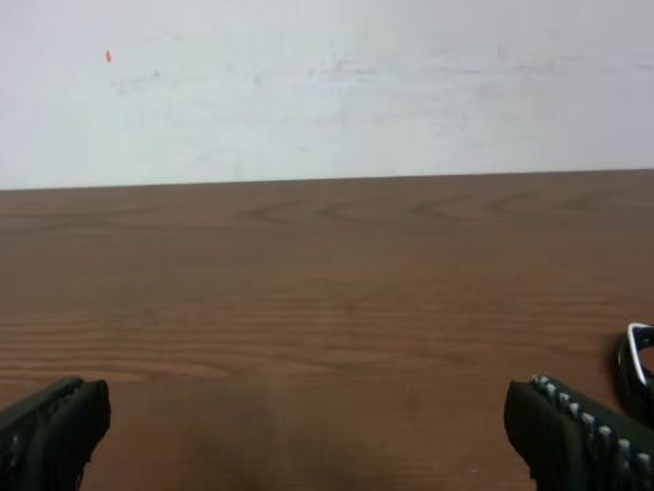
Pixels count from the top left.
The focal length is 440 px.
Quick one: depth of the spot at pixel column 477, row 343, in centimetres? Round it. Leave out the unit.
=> 35
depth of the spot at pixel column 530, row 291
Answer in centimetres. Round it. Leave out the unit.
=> 41
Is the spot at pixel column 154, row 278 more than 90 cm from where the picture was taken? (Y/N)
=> N
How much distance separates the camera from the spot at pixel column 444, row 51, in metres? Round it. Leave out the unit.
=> 0.55
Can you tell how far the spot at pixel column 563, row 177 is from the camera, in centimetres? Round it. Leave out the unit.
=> 63
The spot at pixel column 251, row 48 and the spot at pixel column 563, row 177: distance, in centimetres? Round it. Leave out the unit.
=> 46
